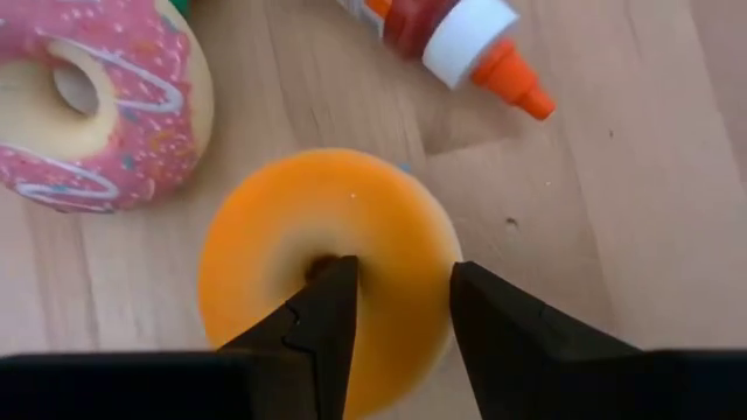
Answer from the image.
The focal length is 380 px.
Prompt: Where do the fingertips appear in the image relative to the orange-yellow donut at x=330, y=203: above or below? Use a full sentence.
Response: The fingertips appear below the orange-yellow donut at x=330, y=203 in the image.

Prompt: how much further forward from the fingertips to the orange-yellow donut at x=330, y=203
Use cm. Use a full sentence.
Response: Projected onto the approach axis, the distance from the fingertips to the orange-yellow donut at x=330, y=203 comes to 0.6cm.

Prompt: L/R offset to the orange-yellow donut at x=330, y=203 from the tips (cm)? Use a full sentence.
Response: Measured sideways from the fingers, the position of the orange-yellow donut at x=330, y=203 is 2.2cm left.

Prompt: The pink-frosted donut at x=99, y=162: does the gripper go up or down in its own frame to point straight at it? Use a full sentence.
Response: In the end effector's frame, the vertical direction toward the pink-frosted donut at x=99, y=162 is up.

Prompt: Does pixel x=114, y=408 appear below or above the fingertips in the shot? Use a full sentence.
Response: In the shot, pixel x=114, y=408 is below the fingertips.

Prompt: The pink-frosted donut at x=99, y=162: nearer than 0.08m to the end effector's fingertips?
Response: No

